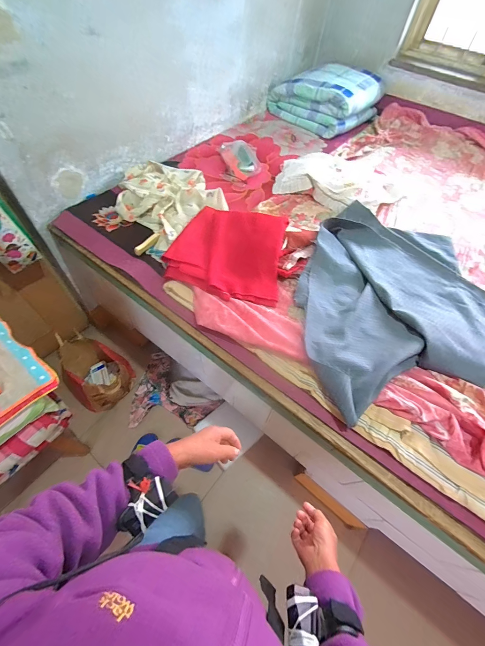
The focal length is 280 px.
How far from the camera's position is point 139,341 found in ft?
4.97

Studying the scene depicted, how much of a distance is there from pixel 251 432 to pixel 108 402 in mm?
673

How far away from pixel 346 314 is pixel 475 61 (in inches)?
73.89

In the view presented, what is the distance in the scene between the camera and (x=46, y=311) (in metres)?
1.38

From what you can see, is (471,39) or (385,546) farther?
(471,39)

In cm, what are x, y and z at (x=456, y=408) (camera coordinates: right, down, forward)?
(50.7, 20.1, 67.1)

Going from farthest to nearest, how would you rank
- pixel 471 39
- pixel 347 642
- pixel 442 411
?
pixel 471 39 > pixel 442 411 > pixel 347 642

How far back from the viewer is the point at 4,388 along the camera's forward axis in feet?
2.29

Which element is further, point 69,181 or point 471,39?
point 471,39

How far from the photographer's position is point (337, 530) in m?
1.19

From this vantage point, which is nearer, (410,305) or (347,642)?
(347,642)

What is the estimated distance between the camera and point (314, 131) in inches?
61.80

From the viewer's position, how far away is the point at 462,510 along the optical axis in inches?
23.96

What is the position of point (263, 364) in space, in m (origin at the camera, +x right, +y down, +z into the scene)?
(0.058, 0.115, 0.783)

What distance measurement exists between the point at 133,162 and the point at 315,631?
148.2 centimetres

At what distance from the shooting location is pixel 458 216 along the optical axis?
120.5cm

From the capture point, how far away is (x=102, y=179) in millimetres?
1141

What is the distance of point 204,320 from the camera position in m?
0.81

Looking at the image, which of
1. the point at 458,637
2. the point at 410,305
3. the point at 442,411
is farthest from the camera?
the point at 458,637

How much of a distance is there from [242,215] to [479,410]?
906 millimetres

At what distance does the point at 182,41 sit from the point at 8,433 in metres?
1.46

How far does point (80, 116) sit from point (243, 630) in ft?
4.32

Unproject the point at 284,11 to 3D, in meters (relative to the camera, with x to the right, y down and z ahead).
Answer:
(0.207, -1.518, 1.379)
